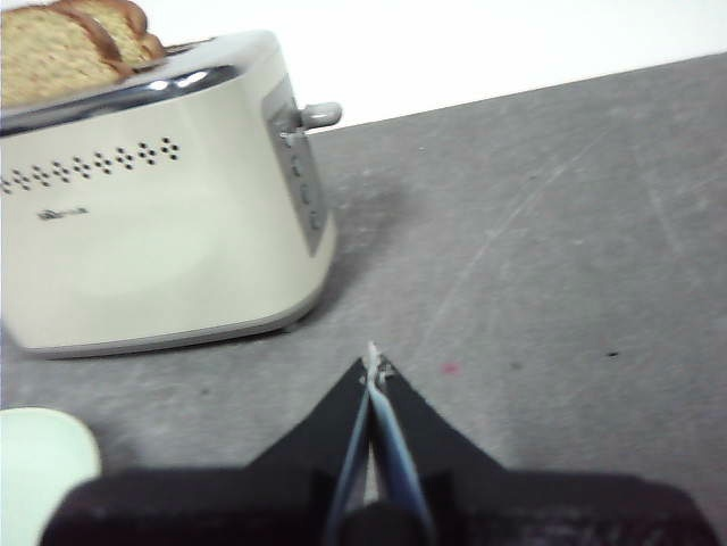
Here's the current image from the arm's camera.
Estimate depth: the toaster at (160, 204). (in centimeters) Roughly 30 cm.
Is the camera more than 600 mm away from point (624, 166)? No.
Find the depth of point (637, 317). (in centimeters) Roughly 30 cm.
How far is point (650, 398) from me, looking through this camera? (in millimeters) Roughly 256 mm.
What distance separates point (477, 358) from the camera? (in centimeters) Roughly 30 cm.
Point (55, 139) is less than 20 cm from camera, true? No.
